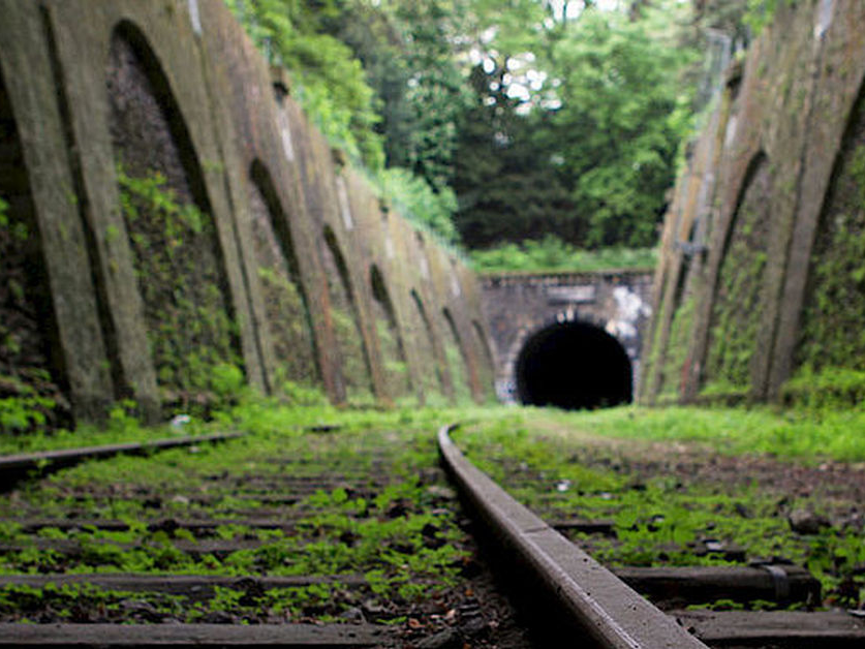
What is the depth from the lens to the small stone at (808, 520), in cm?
378.3
